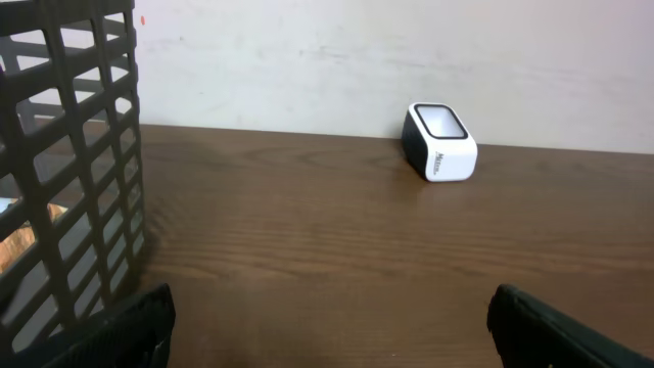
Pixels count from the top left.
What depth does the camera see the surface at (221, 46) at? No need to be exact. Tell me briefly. 529mm.
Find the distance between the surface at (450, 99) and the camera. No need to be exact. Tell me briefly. Approximately 623mm.
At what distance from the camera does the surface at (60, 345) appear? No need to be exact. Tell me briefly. Approximately 61mm.
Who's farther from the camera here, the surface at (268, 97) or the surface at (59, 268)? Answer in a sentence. That would be the surface at (268, 97).
